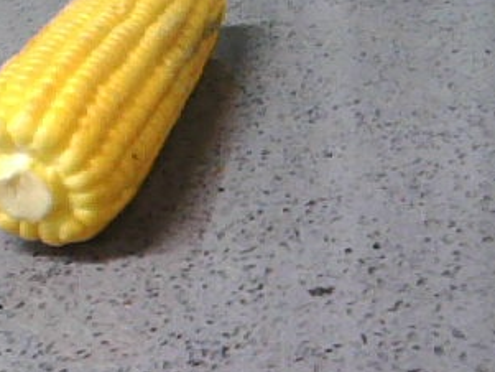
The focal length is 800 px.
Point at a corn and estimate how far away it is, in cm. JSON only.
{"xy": [63, 135], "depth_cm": 20.3}
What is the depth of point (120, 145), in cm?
21.4
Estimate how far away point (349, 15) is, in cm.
33.7
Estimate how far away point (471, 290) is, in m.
0.20
